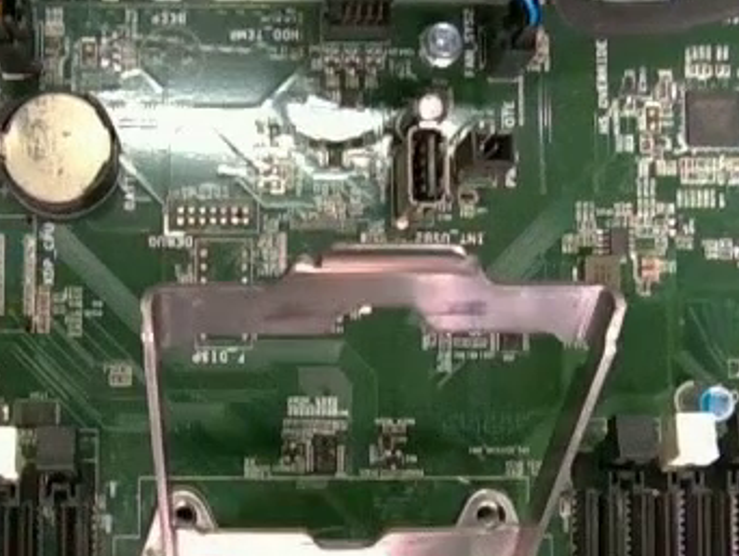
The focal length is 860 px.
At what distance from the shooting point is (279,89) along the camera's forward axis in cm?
16.5

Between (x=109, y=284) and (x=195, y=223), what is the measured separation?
19 mm

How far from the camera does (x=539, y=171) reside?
170 millimetres

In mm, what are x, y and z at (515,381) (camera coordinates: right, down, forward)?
(27, 19, 163)

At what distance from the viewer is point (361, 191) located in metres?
0.16

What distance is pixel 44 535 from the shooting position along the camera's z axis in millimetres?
142

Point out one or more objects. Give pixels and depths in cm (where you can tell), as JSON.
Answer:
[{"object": "cpu cover", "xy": [385, 286]}, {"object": "coin battery", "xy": [55, 148], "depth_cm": 15.1}]

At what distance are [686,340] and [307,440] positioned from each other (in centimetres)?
7.3

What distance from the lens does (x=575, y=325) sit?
0.16m

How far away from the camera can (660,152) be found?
0.571ft

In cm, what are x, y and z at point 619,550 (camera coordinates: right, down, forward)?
(4.5, 4.9, 15.8)

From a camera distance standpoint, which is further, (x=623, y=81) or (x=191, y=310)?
(x=623, y=81)

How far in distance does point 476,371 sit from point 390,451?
0.02m

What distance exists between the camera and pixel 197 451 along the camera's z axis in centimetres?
15.1

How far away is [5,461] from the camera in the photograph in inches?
5.08

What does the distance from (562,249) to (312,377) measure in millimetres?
53

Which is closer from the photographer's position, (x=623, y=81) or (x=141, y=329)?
(x=141, y=329)
